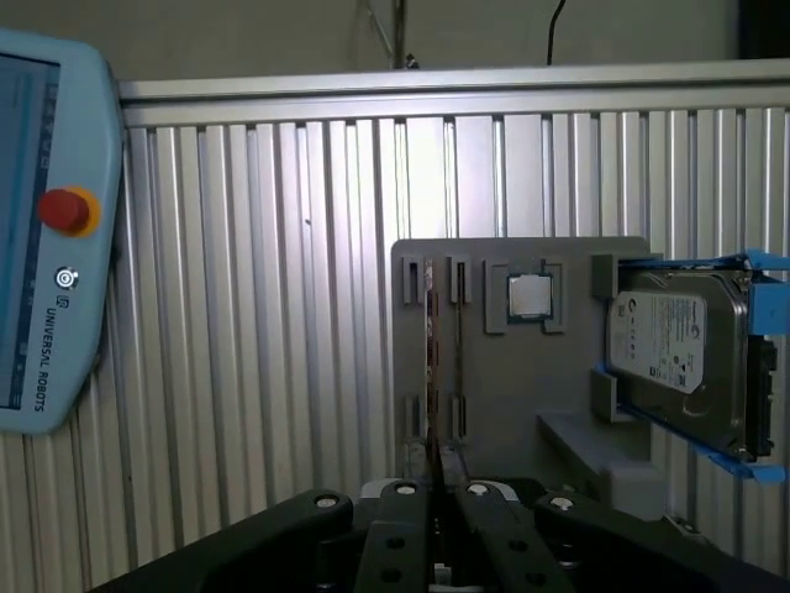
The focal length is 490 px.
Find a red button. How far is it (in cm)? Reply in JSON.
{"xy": [64, 210], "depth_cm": 33.9}
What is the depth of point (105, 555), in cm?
40.5
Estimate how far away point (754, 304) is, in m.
0.236
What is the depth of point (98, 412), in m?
0.400
